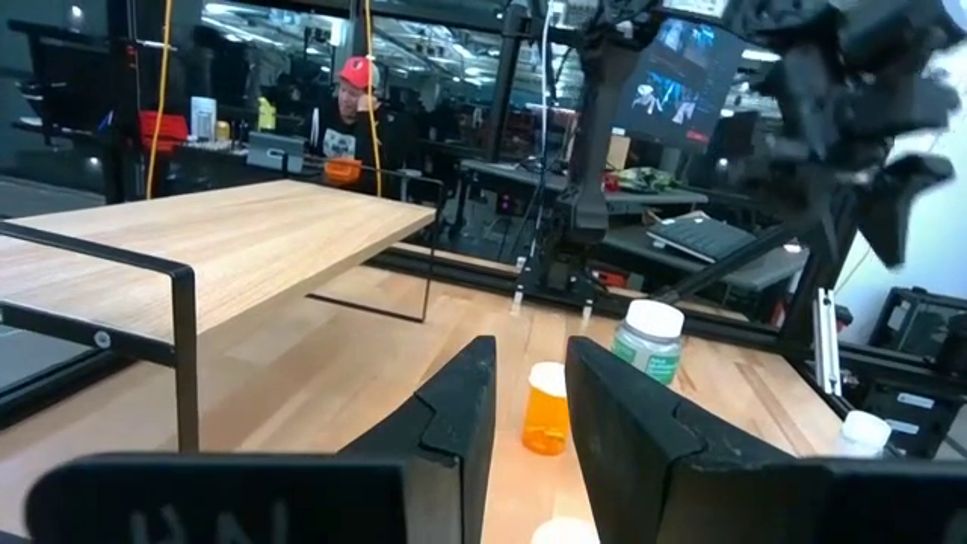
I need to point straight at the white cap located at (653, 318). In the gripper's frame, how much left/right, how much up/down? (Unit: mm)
The sideways and vertical offset from the gripper's axis to the white cap located at (653, 318) is 151 mm to the right and 147 mm down.
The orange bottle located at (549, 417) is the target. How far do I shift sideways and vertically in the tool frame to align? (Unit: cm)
Aligning the claw with the orange bottle located at (549, 417) in the gripper's frame takes 4.1 cm to the right and 19.8 cm down.
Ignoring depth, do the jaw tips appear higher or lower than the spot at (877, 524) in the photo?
In the photo, the jaw tips appear higher than the spot at (877, 524).
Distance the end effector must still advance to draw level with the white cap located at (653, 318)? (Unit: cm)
Approximately 34.1 cm.
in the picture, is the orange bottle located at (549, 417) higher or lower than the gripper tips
The orange bottle located at (549, 417) is lower in the picture.
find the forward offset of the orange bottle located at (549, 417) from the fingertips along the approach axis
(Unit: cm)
25.1 cm along the approach axis.
